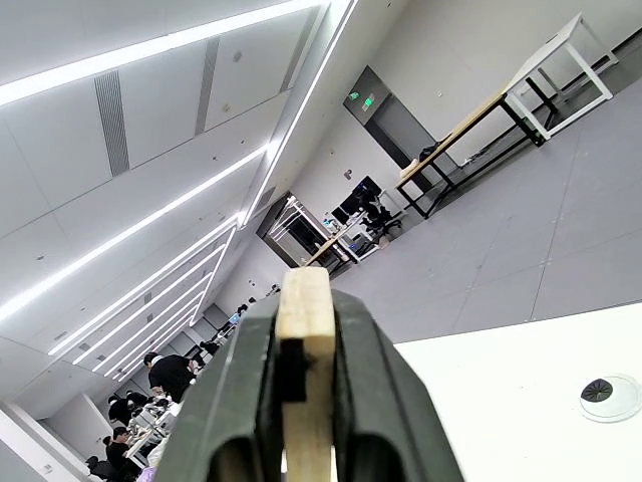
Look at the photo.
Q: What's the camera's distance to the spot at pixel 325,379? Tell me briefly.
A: 2.8 inches, roughly.
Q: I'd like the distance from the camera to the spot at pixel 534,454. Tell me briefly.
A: Looks like 12.8 inches.
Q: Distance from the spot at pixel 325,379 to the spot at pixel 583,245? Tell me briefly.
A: About 78.9 inches apart.
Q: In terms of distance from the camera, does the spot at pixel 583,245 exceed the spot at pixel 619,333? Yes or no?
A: yes
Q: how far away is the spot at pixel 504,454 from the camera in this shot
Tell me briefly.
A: Looks like 13.8 inches.
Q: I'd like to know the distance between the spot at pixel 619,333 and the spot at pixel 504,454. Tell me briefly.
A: Around 7.6 inches, point to point.
